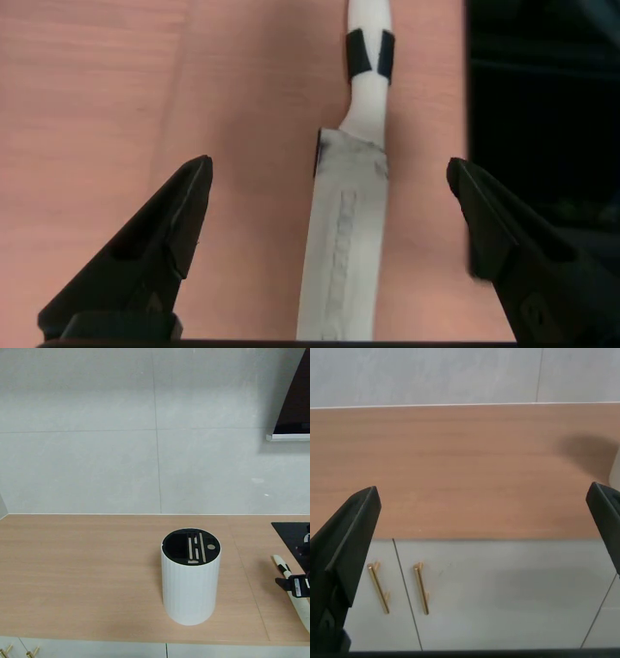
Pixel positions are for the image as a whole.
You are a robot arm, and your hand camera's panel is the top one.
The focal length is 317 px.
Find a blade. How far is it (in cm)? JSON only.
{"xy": [349, 242], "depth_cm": 19.4}
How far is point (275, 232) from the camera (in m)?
0.205
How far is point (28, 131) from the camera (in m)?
0.221
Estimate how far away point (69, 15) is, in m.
0.249
